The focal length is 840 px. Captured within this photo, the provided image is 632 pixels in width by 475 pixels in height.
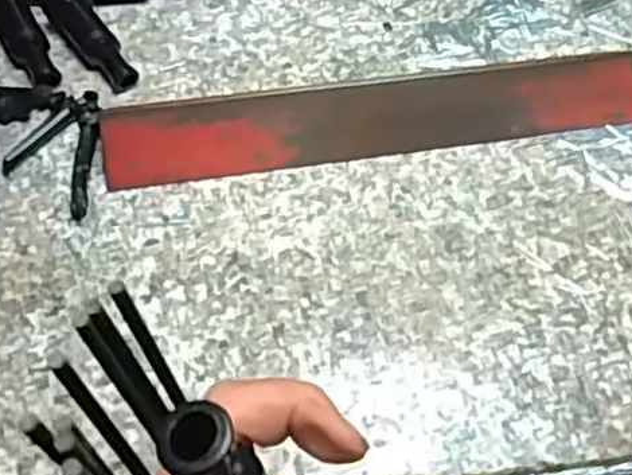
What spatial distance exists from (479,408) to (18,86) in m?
0.274

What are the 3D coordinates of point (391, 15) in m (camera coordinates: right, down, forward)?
(0.042, -0.123, 0.457)

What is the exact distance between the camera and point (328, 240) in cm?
37.6

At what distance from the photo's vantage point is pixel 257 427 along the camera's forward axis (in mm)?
224

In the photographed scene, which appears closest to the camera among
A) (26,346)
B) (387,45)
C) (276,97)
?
(26,346)

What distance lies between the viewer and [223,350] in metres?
0.347

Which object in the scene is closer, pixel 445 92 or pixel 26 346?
pixel 26 346

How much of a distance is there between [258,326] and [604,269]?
5.95 inches

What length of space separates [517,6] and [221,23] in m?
0.166

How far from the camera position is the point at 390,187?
0.391 metres

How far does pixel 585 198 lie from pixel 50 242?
0.791 feet

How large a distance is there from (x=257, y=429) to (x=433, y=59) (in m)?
0.270

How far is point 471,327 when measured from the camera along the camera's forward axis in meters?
0.353

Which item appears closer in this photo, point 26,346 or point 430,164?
point 26,346

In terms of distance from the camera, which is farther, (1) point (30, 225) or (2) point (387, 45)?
(2) point (387, 45)

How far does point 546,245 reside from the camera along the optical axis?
0.374 metres

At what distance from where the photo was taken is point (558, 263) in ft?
1.211

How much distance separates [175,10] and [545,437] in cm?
29.0

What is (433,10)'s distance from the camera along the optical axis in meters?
0.459

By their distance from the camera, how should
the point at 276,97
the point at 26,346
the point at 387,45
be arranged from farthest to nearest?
the point at 387,45 > the point at 276,97 > the point at 26,346

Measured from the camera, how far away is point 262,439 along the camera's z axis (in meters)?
0.224

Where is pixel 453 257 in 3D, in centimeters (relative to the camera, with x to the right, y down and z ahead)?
(6.1, 0.8, 37.1)

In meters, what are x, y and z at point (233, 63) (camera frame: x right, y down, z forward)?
(-0.043, -0.090, 0.435)
